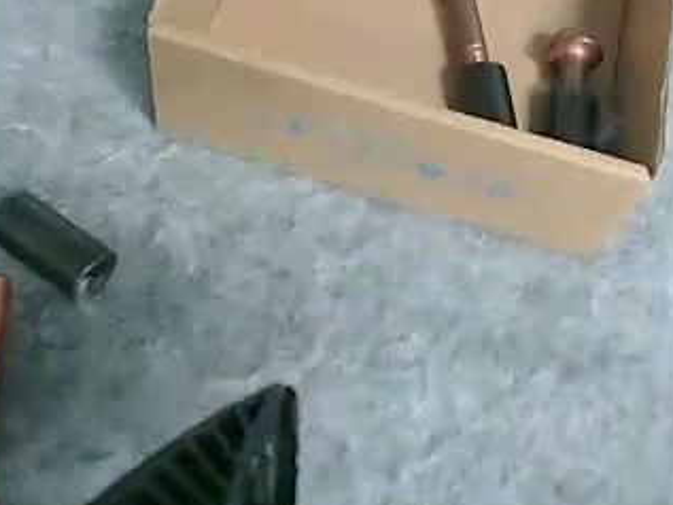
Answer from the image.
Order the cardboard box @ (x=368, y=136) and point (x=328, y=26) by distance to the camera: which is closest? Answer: That would be the cardboard box @ (x=368, y=136).
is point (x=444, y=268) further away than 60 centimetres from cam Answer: no
